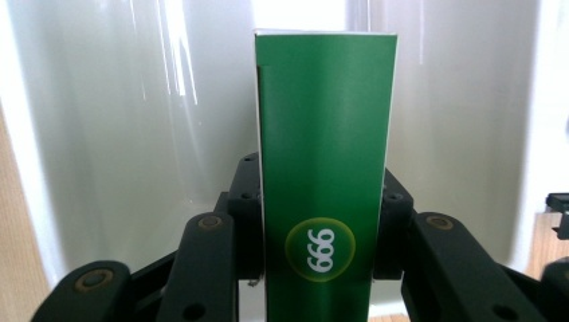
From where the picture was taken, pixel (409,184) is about 240 mm away.
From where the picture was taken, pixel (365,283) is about 78 mm away.
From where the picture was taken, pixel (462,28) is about 211 mm away.
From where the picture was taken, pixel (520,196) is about 221 mm away.
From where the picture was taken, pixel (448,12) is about 210 mm away.
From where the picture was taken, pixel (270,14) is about 204 mm away.
